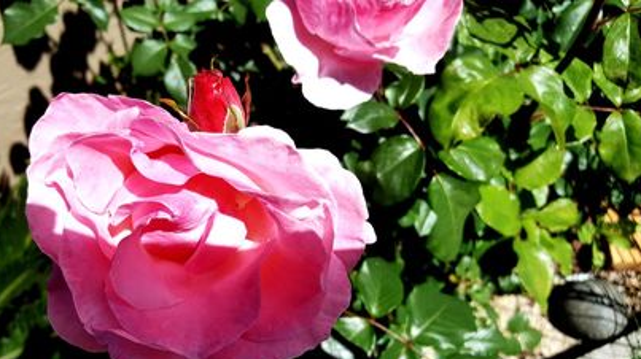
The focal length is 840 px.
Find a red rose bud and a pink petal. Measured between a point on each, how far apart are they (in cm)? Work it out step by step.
Red rose bud: pixel (215, 104), depth ≈ 30.5 cm
Pink petal: pixel (67, 315), depth ≈ 31.4 cm
Offset across the image ≈ 9.6 cm
Depth offset = 31.4 - 30.5 = 0.9 cm
Straight-line distance = sqrt(offset across the image^2 + depth offset^2) = sqrt(9.6^2 + 0.9^2) = 9.6 cm
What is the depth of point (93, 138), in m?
0.282
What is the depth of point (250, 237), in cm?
30.6
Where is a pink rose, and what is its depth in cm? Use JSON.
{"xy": [190, 240], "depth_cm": 29.1}
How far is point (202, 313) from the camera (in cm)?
29.6
